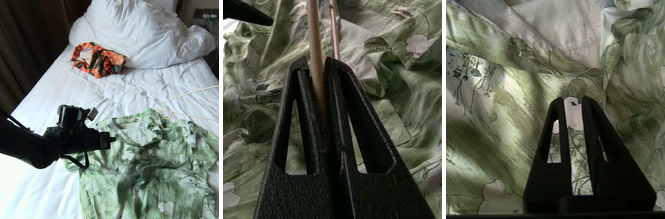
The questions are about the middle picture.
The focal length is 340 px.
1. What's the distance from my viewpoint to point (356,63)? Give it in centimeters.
49.6 centimeters
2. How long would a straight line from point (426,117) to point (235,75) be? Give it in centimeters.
34.4 centimeters
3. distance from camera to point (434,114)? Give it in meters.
0.381 meters
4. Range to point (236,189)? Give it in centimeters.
45.1 centimeters
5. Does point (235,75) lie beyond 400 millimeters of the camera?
yes
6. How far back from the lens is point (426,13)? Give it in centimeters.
44.2 centimeters
